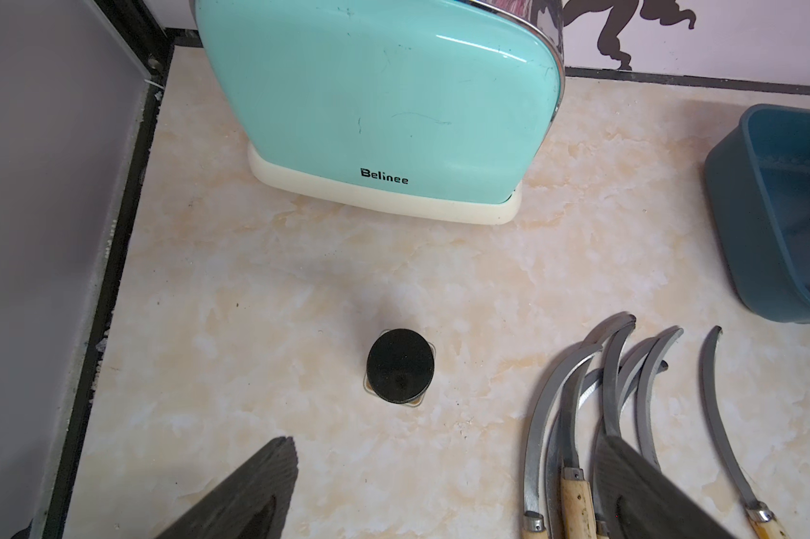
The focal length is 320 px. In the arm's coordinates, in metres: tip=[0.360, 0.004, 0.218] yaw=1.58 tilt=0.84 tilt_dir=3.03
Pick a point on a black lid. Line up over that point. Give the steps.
Black lid: pixel (401, 362)
Where the gripper would land: (412, 421)
Gap right in the image ≈ -0.013 m
Gap up in the image ≈ 0.036 m
Image right, in the arm's axes = (cos(yaw), sin(yaw)) = (cos(1.58), sin(1.58)) = (-0.009, 1.000)
Image up, in the arm's axes = (-sin(yaw), cos(yaw)) = (-1.000, -0.009)
Move = gap right · image right + gap up · image up = -0.013 · (-0.009, 1.000) + 0.036 · (-1.000, -0.009) = (-0.036, -0.013) m
Goal = tip + move = (0.360, 0.004) + (-0.036, -0.013) = (0.324, -0.009) m
Length of the move = √((-0.036)² + (-0.013)²) = 0.038 m
Lined up already (within 0.02 m)? 0.038 ≥ 0.02, so no
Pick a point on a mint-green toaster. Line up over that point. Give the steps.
Mint-green toaster: pixel (395, 102)
Where the gripper would land: (412, 421)
Gap right in the image ≈ -0.024 m
Gap up in the image ≈ 0.189 m
Image right, in the arm's axes = (cos(yaw), sin(yaw)) = (cos(1.58), sin(1.58)) = (-0.009, 1.000)
Image up, in the arm's axes = (-sin(yaw), cos(yaw)) = (-1.000, -0.009)
Move = gap right · image right + gap up · image up = -0.024 · (-0.009, 1.000) + 0.189 · (-1.000, -0.009) = (-0.189, -0.026) m
Goal = tip + move = (0.360, 0.004) + (-0.189, -0.026) = (0.171, -0.022) m
Length of the move = √((-0.189)² + (-0.026)²) = 0.191 m
Lined up already (within 0.02 m)? 0.191 ≥ 0.02, so no
